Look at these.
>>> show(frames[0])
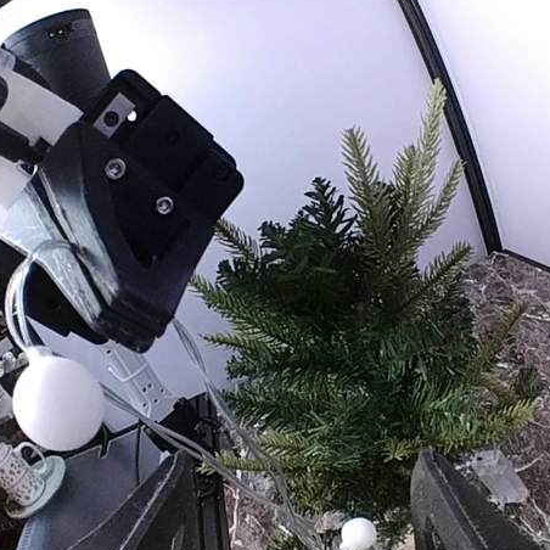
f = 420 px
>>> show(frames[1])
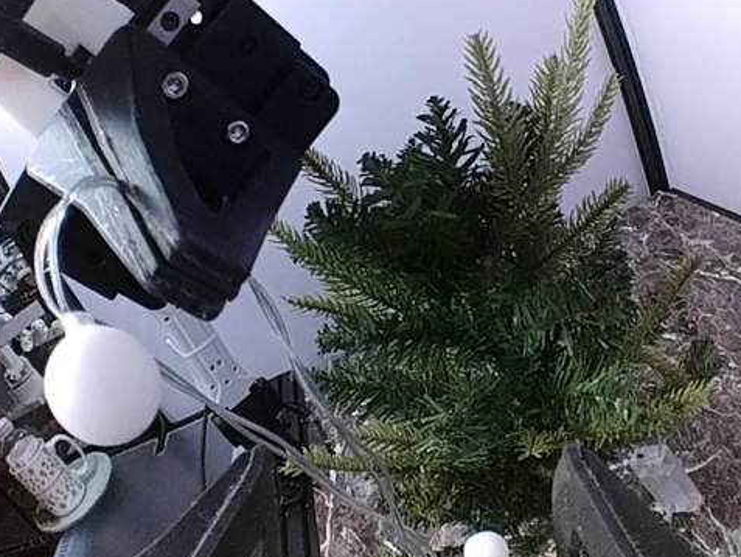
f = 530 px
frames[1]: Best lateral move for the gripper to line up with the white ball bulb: left.
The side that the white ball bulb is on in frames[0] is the left.
